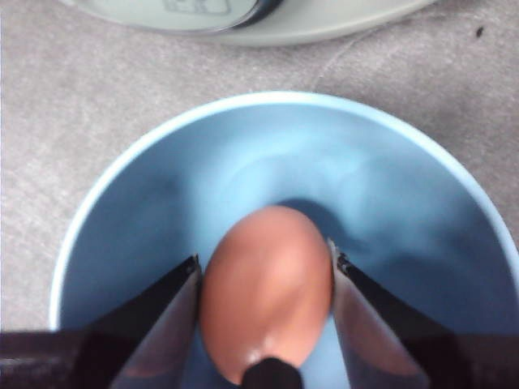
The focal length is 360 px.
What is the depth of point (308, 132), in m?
0.111
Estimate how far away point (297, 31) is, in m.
0.112
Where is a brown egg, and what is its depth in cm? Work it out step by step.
Pixel: (265, 300)
Edge pixels: (202, 289), (330, 301)
Span in pixels = sqrt((330 - 202)^2 + (301 - 289)^2) = 129 px
Real span: about 4.0 cm
Depth = focal length * real span / span in pixels = 360 * 4.0 / 129 = 11.2 cm
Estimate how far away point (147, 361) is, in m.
0.082
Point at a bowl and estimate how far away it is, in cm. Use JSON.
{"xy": [411, 218], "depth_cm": 11.5}
